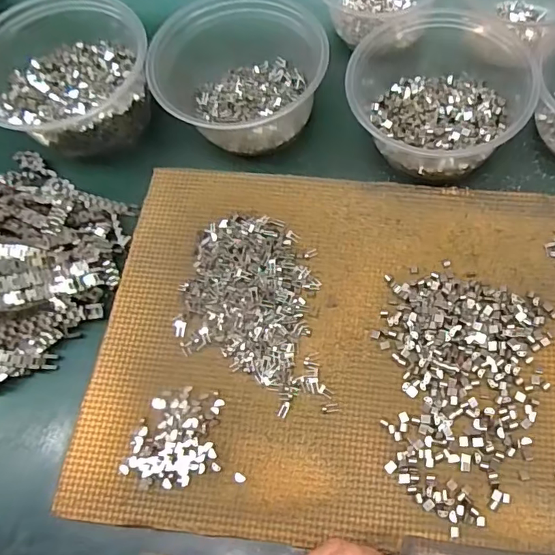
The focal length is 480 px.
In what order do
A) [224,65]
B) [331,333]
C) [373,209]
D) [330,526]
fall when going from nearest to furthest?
[330,526] < [331,333] < [373,209] < [224,65]

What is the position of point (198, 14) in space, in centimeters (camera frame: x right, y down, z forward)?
(-5.3, -19.5, 40.6)

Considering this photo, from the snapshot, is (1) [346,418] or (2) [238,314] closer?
(1) [346,418]

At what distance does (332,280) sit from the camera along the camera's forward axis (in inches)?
13.84

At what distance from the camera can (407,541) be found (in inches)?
10.28

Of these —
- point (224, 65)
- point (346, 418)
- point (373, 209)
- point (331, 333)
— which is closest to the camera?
point (346, 418)

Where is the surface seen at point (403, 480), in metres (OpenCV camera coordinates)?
(0.078, 0.126, 0.275)

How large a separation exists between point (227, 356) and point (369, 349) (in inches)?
3.82

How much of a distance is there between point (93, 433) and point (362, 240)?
0.748ft

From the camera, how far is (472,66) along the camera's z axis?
396 millimetres

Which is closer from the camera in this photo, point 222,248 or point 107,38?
point 222,248

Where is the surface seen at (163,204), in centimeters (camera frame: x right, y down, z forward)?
(-8.2, -5.3, 40.7)

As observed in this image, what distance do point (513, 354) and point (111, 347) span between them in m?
0.279

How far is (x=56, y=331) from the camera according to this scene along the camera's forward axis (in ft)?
1.225

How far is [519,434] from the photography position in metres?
0.272

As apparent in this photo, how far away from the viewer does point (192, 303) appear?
1.173ft

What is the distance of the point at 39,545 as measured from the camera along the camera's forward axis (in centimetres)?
31.8

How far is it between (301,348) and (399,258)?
99 mm

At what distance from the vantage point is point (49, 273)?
37.4cm

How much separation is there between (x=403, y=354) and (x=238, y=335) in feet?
0.375

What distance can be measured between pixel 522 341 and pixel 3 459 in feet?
1.168

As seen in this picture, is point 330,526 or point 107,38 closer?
point 330,526

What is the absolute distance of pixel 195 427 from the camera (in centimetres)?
31.9
